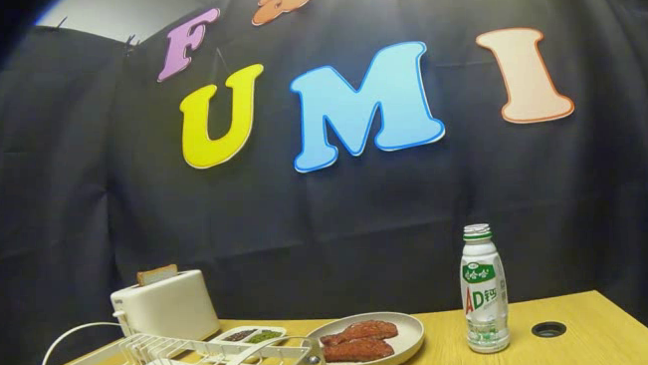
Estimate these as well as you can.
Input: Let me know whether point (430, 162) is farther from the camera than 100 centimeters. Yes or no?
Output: No.
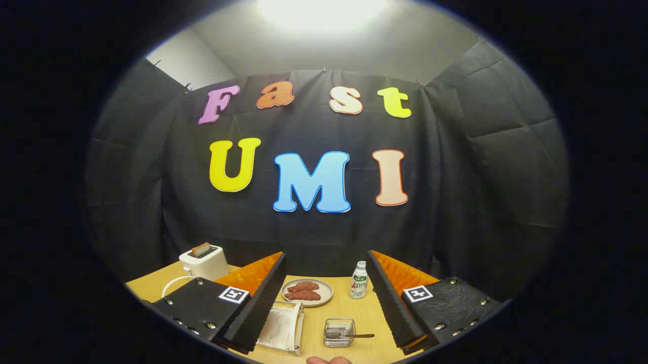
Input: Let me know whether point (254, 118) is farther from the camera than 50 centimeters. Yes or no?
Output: Yes.
